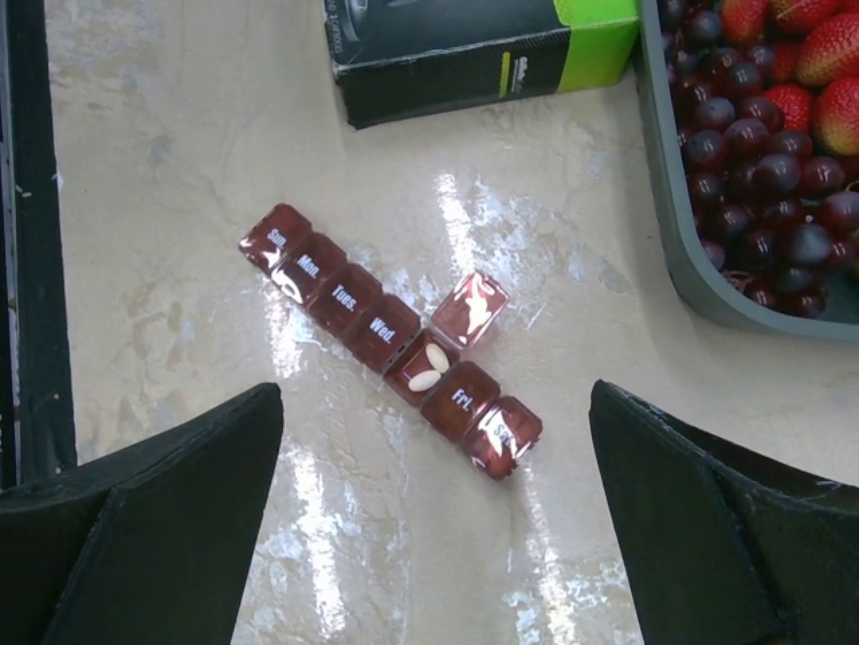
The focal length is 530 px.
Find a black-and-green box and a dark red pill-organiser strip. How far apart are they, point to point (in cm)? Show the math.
Black-and-green box: pixel (410, 57), depth ~ 29.7 cm
Dark red pill-organiser strip: pixel (458, 397), depth ~ 27.8 cm
Offset across the image ~ 19.2 cm
Depth offset = 29.7 - 27.8 = 1.9 cm
Straight-line distance = sqrt(offset across the image**2 + depth offset**2) = sqrt(19.2**2 + 1.9**2) = 19.3 cm
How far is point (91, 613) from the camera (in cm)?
6.8
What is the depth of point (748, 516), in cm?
7.5
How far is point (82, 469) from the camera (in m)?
0.09
